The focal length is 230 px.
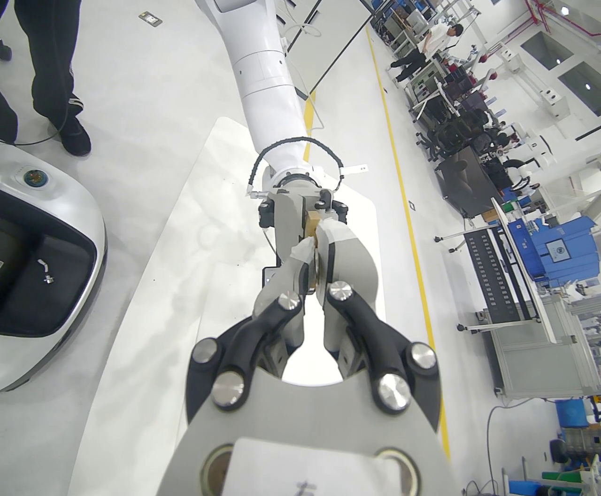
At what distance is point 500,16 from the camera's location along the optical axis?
14.827ft

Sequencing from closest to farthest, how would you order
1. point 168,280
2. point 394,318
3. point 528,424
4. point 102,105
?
1. point 168,280
2. point 102,105
3. point 394,318
4. point 528,424

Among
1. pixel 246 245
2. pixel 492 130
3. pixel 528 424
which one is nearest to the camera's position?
pixel 246 245

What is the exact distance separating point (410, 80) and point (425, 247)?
485.7 centimetres

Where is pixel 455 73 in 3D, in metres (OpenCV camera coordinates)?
(3.176, -3.423, 4.389)

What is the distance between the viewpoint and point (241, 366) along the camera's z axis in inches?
2.53

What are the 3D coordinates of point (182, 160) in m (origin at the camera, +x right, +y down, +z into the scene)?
(-0.718, -0.469, 1.313)

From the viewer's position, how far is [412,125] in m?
4.79

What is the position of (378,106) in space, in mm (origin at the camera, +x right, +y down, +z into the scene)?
(1330, -2311, 3840)

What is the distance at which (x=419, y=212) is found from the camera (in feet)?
10.27

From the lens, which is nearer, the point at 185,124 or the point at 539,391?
the point at 185,124

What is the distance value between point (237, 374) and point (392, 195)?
3061 millimetres

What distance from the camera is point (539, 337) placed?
2.18m

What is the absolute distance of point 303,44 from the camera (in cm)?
192.6

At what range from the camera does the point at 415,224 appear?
113.79 inches

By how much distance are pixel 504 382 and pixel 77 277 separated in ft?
12.06

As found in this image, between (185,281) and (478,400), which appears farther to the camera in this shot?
(478,400)

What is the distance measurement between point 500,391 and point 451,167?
11.799 feet

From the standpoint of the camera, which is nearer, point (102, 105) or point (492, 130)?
point (102, 105)

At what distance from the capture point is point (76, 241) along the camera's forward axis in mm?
607

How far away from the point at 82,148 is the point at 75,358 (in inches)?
36.75

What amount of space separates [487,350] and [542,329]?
0.65 m

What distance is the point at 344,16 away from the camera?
1.70 m
